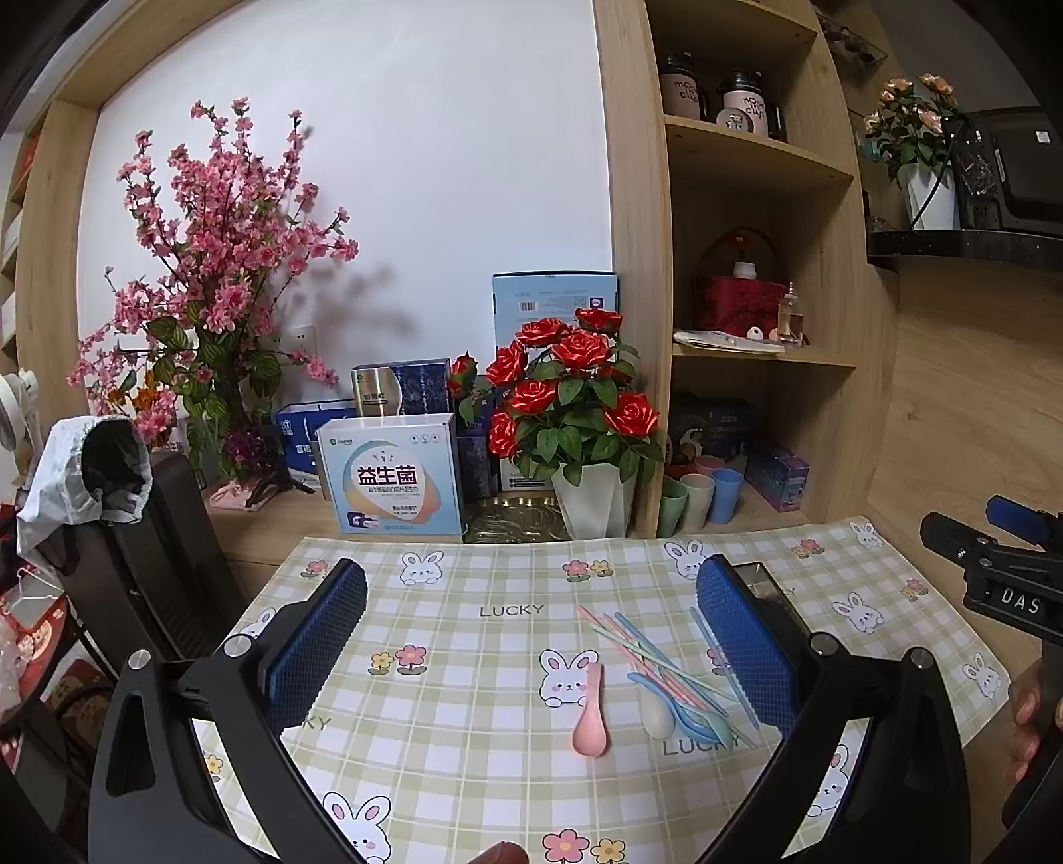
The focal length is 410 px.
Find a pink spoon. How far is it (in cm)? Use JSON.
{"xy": [588, 736], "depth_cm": 35.0}
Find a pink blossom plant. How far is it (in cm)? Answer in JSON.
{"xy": [245, 232], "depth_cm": 71.3}
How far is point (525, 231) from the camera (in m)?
0.854
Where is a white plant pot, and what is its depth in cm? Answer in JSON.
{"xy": [596, 508], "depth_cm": 69.3}
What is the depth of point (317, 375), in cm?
85.1
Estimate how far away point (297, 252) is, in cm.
74.1
